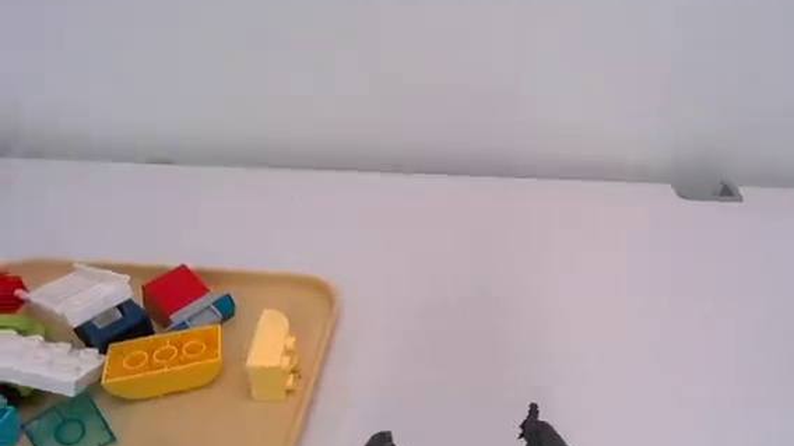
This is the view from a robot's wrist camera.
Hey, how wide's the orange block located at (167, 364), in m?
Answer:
0.040 m wide.
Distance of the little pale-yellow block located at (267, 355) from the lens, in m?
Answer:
I'd say 0.317 m.
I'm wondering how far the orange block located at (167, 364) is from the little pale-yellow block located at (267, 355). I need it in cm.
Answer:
~6.4 cm
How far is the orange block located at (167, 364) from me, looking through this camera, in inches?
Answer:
Roughly 12.8 in.
